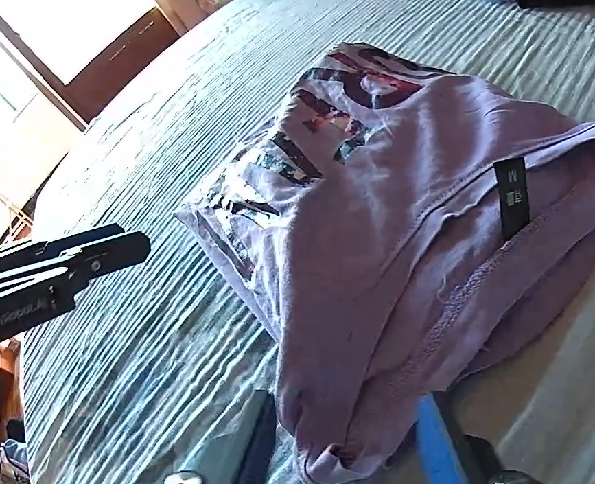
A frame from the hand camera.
Quick one: the spot at (162, 38) or the spot at (117, 314), which is farther out from the camera?
(a) the spot at (162, 38)
(b) the spot at (117, 314)
=> (a) the spot at (162, 38)
When you look at this photo, can you tell me which of the two, the spot at (90, 110) or the spot at (414, 307), is positioned farther away from the camera that took it?
(a) the spot at (90, 110)
(b) the spot at (414, 307)
=> (a) the spot at (90, 110)
Camera distance of the spot at (103, 358)?
(a) 518 mm
(b) 877 mm
(c) 1485 mm
(d) 306 mm
=> (d) 306 mm
Not the pixel distance, the real one: how far is the spot at (90, 110) from the spot at (292, 0)?
(a) 1470 mm
(b) 682 mm
(c) 316 mm
=> (a) 1470 mm
Guess how far the spot at (292, 0) is from the lens.
(a) 629 mm
(b) 1339 mm
=> (a) 629 mm
